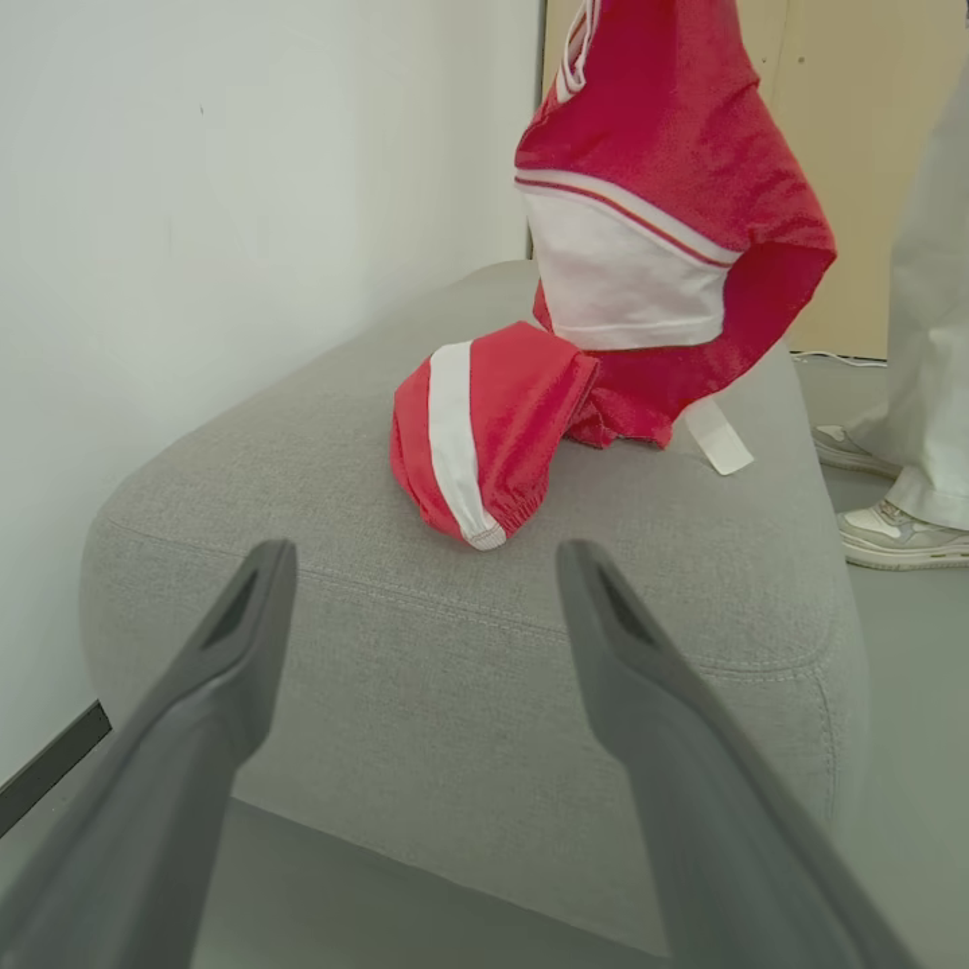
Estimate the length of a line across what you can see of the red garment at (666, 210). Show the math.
Real size ≈ 14.7 cm
Edges: (536, 247), (800, 173)
Size in pixels = √((800 − 536)² + (247 − 173)²) = 274 px
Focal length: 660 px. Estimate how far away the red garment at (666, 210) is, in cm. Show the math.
Distance from the camera = focal length × real size / size in pixels = 660 × 14.7 / 274 = 35.4 cm
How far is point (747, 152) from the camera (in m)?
0.344
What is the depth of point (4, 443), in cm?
51.8
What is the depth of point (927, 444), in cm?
85.2
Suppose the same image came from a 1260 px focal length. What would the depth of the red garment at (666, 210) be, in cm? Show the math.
Distance from the camera = focal length × real size / size in pixels = 1260 × 14.7 / 274 = 67.6 cm
